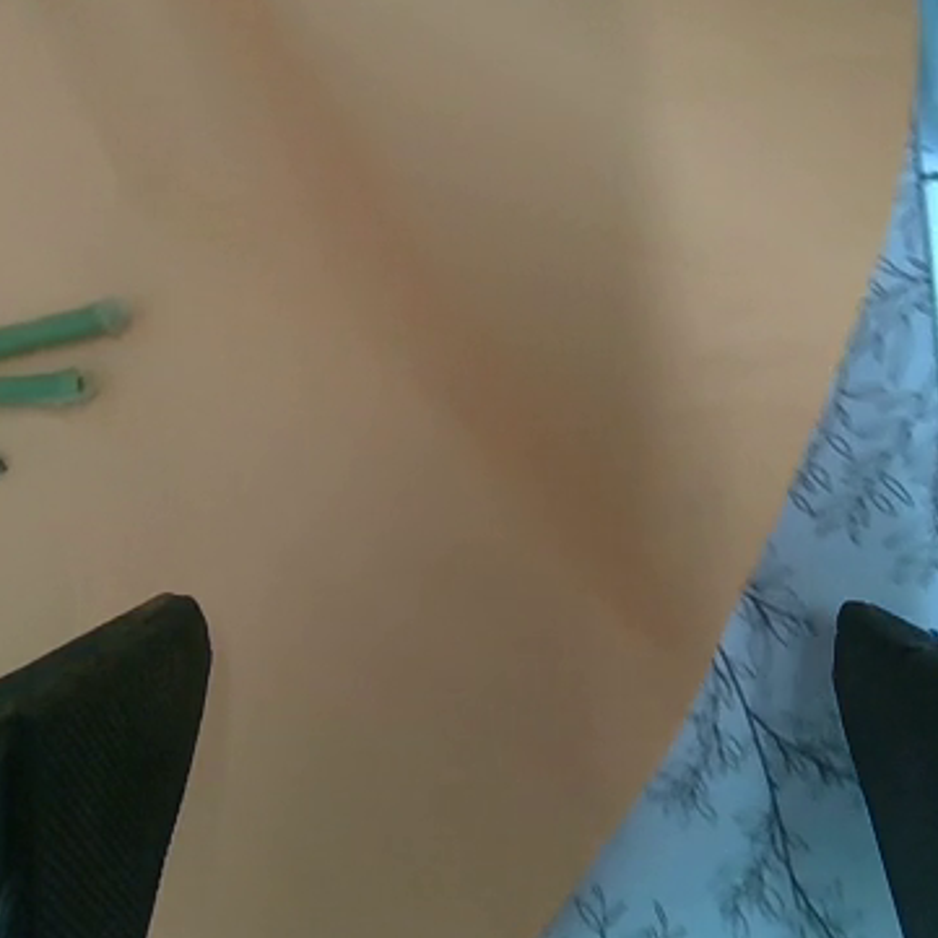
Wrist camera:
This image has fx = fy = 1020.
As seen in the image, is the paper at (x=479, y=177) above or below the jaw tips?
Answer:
above
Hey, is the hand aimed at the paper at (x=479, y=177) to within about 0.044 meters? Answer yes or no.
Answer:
yes
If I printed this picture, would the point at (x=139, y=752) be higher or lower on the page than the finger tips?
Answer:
lower
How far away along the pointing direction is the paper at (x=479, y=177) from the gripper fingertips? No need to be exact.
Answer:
7 centimeters
